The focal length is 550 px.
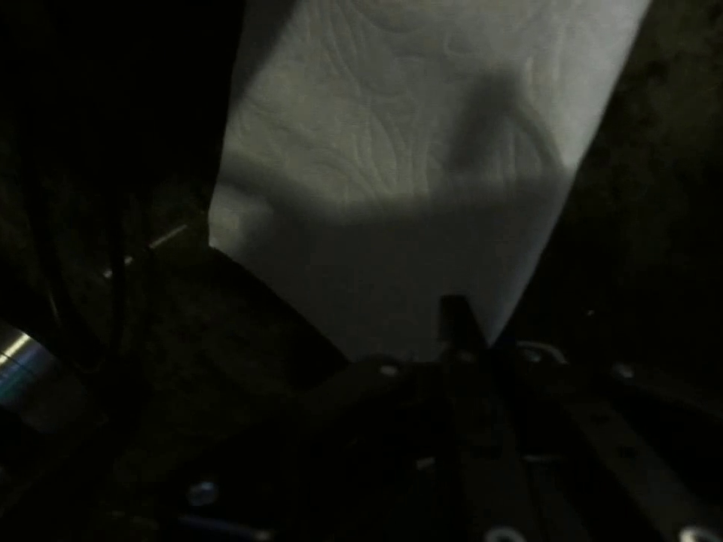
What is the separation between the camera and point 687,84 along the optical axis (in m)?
0.17

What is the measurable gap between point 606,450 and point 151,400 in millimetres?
306

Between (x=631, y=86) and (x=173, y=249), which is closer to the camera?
(x=631, y=86)

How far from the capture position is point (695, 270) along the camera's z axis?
0.20 meters

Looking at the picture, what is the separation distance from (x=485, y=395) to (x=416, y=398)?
0.02 metres

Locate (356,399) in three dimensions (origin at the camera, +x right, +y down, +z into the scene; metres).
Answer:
(-0.001, 0.025, 0.107)

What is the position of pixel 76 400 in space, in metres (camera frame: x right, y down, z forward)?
(-0.153, 0.069, 0.297)

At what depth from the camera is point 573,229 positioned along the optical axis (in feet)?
0.69

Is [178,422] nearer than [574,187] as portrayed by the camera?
No

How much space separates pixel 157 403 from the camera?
0.34m

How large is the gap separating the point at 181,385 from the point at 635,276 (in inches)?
9.73

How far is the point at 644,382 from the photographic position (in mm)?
109

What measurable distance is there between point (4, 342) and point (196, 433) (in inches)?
4.80

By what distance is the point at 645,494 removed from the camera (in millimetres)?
76

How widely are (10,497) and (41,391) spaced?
0.05m

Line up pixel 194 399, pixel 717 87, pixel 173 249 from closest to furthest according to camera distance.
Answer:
1. pixel 717 87
2. pixel 173 249
3. pixel 194 399

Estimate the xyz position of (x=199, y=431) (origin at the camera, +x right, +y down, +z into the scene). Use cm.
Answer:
(-10.1, 10.1, 34.6)

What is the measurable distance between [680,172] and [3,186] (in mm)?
296

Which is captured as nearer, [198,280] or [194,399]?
[198,280]

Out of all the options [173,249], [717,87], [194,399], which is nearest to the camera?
[717,87]

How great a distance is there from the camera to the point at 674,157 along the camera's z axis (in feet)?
0.61

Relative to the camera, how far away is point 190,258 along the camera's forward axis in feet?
0.87

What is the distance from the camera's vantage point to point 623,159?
191 millimetres
